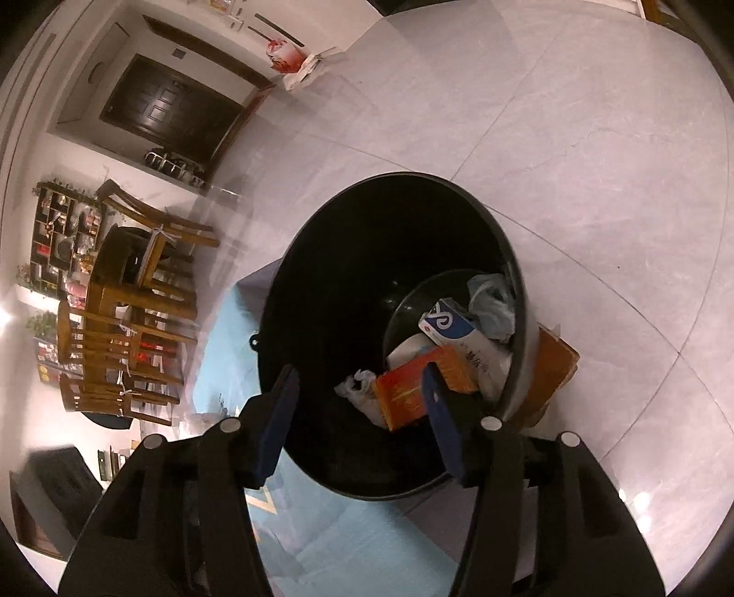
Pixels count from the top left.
the pale tiled floor at x=574, y=152 depth from viewpoint (cm)	39.5
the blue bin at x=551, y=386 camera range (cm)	not in this picture
nearer item, the spot at pixel x=401, y=389 vs the black trash bin at x=367, y=257	spot at pixel x=401, y=389
